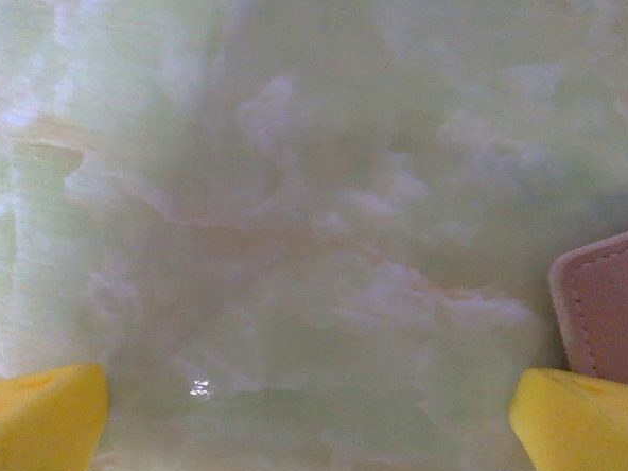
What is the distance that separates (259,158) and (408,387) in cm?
6.0

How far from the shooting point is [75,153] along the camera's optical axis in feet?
0.29

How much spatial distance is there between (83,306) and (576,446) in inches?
4.04

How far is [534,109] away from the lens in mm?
86

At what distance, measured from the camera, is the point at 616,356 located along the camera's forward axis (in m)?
0.09

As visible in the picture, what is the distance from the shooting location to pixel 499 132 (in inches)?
3.40

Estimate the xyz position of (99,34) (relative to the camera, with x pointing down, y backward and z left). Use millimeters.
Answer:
(-42, -86, 45)

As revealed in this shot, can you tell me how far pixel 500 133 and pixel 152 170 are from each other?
0.07m

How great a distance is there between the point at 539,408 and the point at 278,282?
0.193ft

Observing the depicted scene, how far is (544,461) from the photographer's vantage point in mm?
84

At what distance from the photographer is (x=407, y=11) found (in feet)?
0.28

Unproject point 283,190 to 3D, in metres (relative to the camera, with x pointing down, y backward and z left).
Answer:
(-0.010, -0.089, 0.006)

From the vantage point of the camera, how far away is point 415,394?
3.67 inches

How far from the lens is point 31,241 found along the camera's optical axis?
0.300ft

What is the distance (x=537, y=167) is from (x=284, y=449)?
8.3cm

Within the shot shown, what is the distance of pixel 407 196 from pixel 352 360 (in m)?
0.04

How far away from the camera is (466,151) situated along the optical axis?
8.7 cm

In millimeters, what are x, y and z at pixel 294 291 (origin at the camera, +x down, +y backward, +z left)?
(12, -91, 4)
